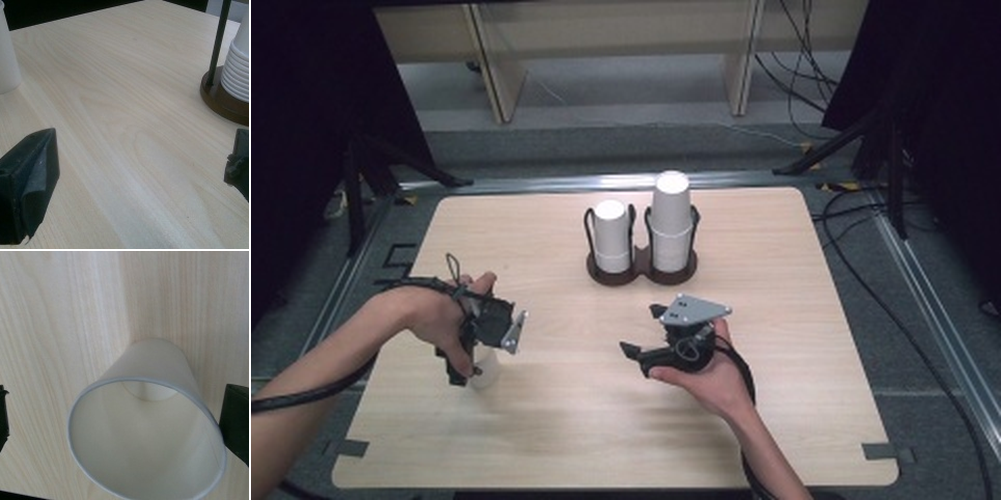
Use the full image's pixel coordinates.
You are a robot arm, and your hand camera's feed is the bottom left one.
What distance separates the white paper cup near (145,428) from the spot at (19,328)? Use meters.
roughly 0.136 m

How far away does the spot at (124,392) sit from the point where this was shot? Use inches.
roughly 7.4 in

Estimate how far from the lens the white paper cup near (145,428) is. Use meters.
roughly 0.163 m

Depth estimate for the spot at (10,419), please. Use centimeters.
roughly 23.7 cm

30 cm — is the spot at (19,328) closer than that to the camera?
yes

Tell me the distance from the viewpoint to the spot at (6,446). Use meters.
roughly 0.257 m

